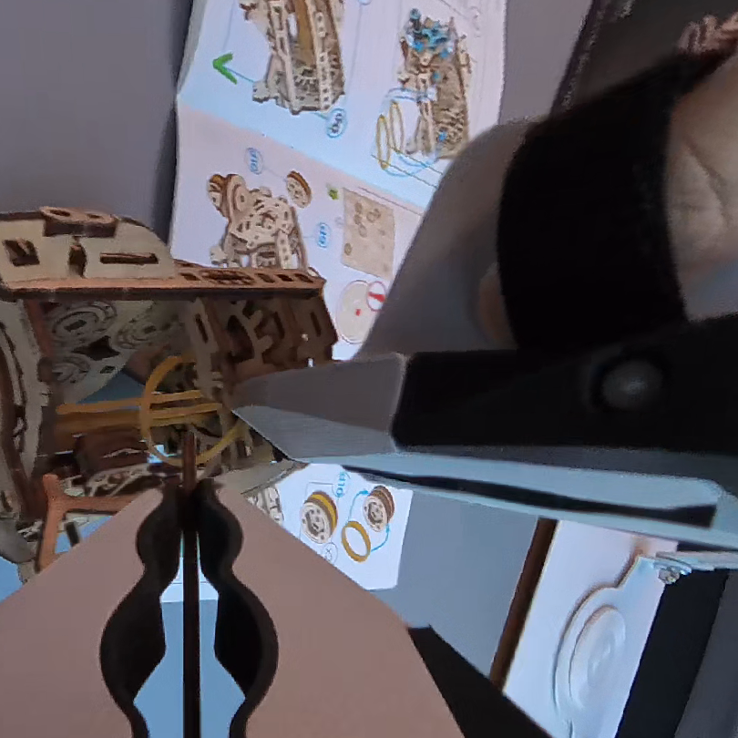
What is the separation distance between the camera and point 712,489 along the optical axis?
9.8 centimetres

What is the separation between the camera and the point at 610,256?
0.106 meters

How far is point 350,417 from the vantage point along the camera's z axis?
127 millimetres

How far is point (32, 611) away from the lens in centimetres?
8.6

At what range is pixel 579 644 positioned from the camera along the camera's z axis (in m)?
0.438

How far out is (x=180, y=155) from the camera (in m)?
0.230

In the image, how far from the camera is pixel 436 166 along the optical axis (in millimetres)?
319

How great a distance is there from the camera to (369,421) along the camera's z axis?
0.402 feet
